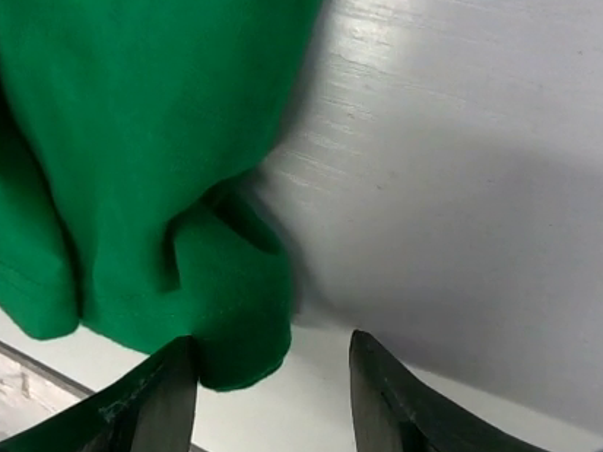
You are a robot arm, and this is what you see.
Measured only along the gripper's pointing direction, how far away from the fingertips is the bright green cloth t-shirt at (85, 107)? Roughly 0.032 meters.
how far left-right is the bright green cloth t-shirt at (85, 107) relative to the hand Left by 0.042 meters.
